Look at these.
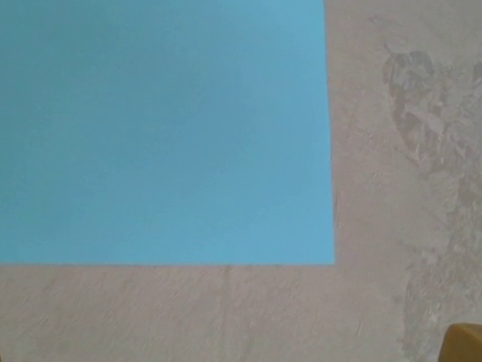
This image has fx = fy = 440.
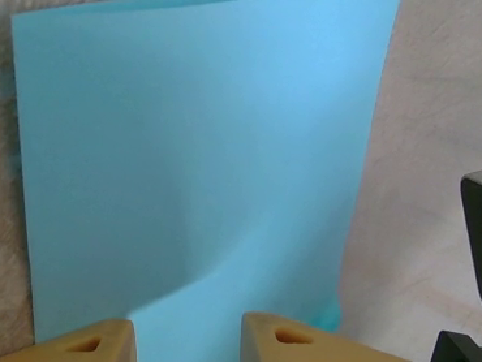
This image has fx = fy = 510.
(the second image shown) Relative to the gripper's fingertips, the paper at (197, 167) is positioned 3 mm right, 29 mm up and 13 mm forward.
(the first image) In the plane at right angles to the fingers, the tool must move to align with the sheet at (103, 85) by 45 mm left and 29 mm up.
